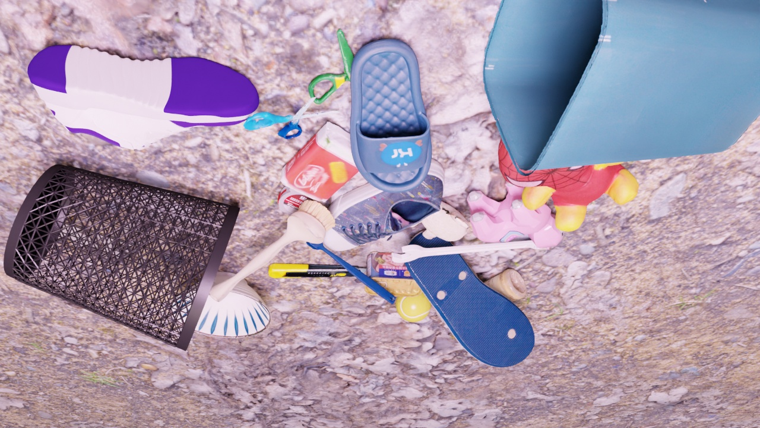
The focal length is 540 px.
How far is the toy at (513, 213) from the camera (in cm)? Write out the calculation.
Edges: (470, 222), (561, 231)
Physical size across the view ≈ 13.8 cm
Apparent size = √((561 − 470)² + (231 − 222)²) = 91 px
Depth = focal length × physical size ÷ apparent size = 540 × 13.8 ÷ 91 = 81.9 cm
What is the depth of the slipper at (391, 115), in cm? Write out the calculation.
Edges: (380, 39), (396, 192)
Physical size across the view ≈ 18.6 cm
Apparent size = √((396 − 380)² + (192 − 39)²) = 154 px
Depth = focal length × physical size ÷ apparent size = 540 × 18.6 ÷ 154 = 65.2 cm
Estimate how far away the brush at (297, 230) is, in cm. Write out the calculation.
Edges: (219, 301), (322, 204)
Physical size across the view ≈ 21.6 cm
Apparent size = √((322 − 219)² + (301 − 204)²) = 141 px
Depth = focal length × physical size ÷ apparent size = 540 × 21.6 ÷ 141 = 82.7 cm
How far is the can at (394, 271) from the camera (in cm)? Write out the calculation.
Edges: (369, 253), (418, 294)
Physical size across the view ≈ 11.0 cm
Apparent size = √((418 − 369)² + (294 − 253)²) = 64 px
Depth = focal length × physical size ÷ apparent size = 540 × 11.0 ÷ 64 = 92.8 cm
